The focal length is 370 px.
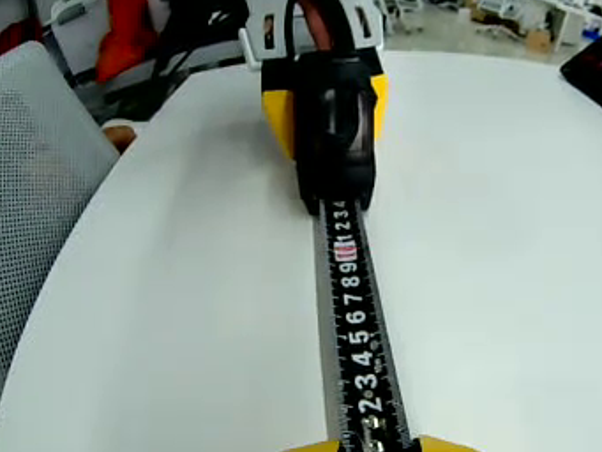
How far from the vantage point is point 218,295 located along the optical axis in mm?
187

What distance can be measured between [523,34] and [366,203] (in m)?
4.790

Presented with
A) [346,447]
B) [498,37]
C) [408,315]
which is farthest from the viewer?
[498,37]

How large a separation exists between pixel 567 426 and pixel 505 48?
4.211 meters

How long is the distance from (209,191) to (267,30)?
120 mm

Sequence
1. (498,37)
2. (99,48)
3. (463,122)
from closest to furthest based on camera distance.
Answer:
(463,122) → (99,48) → (498,37)

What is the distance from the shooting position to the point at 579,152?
258mm

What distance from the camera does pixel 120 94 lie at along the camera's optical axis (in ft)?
3.546

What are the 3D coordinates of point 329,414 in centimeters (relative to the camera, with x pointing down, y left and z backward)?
(7.2, -0.8, -13.1)

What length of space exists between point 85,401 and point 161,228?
124 mm

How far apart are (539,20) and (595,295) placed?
494.9cm

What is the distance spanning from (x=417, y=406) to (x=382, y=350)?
0.027 meters

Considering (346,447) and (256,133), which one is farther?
(256,133)

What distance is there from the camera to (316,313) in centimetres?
17.1

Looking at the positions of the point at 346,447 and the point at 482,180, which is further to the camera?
the point at 482,180

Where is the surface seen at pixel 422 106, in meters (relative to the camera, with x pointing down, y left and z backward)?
(-0.118, -0.114, -0.338)

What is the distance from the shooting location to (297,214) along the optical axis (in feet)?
0.759

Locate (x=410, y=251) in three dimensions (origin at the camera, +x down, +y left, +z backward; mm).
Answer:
(14, -58, -193)

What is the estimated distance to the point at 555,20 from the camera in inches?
129.30

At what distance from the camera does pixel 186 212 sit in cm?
24.9

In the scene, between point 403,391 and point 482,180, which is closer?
point 403,391

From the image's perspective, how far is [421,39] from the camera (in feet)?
11.006

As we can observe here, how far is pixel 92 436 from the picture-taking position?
131 millimetres
